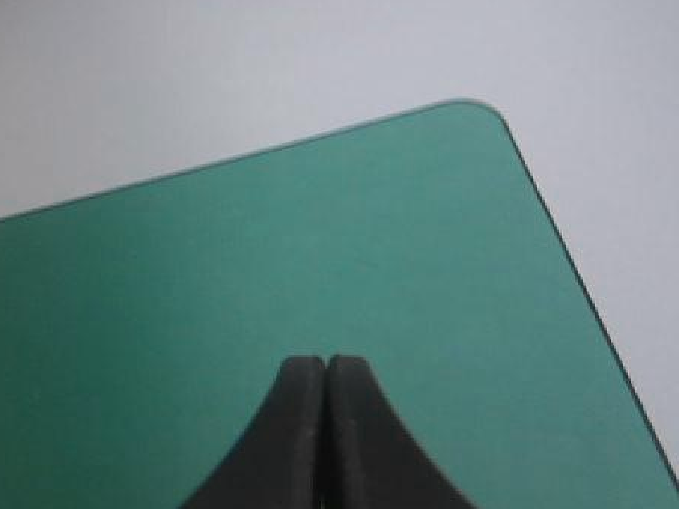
Looking at the spot at pixel (94, 20) and the spot at pixel (39, 410), what sits nearer the lens is the spot at pixel (39, 410).
The spot at pixel (514, 487) lies at a distance from the spot at pixel (381, 326) of about 11 cm.
Of the spot at pixel (530, 482) and the spot at pixel (381, 326), the lower depth value goes to the spot at pixel (530, 482).
The spot at pixel (514, 487) has a depth from the camera of 36 cm.
From the camera's viewpoint, the farther of the spot at pixel (127, 437) and the spot at pixel (44, 295) is the spot at pixel (44, 295).
The segment joining the spot at pixel (39, 410) and the spot at pixel (530, 482) has a length of 27 cm.
The vector from the spot at pixel (127, 437) to the spot at pixel (44, 295) has a length of 12 cm.
